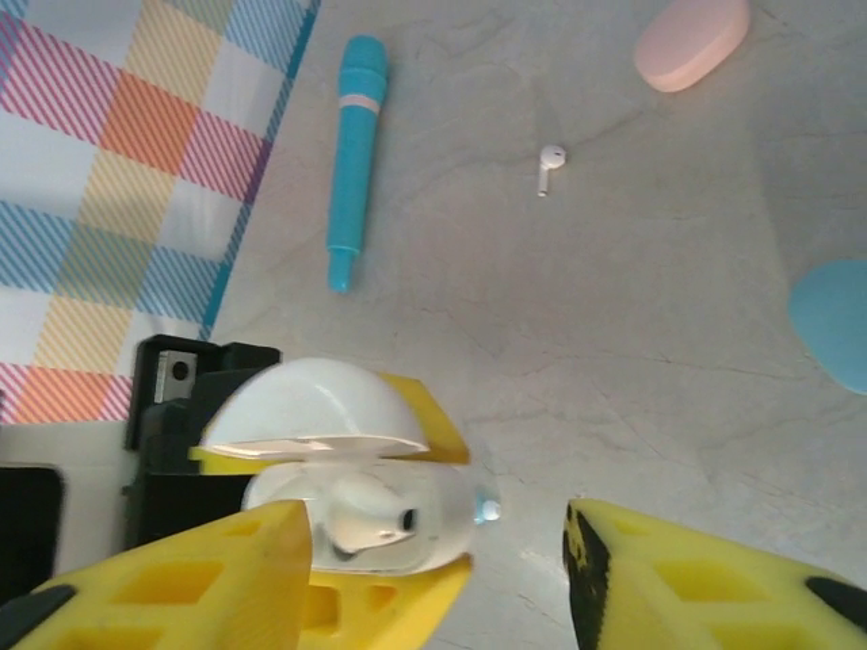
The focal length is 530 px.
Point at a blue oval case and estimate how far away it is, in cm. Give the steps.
Position in the image: (835, 325)
Opposite edges: (827, 264), (827, 371)
Apparent size = 371 - 264 = 107 px
True size ≈ 4.6 cm
Distance = focal length × true size / apparent size = 530 × 4.6 / 107 = 22.8 cm
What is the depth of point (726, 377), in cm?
26.4
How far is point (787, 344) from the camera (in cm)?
24.9
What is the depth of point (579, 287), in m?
0.33
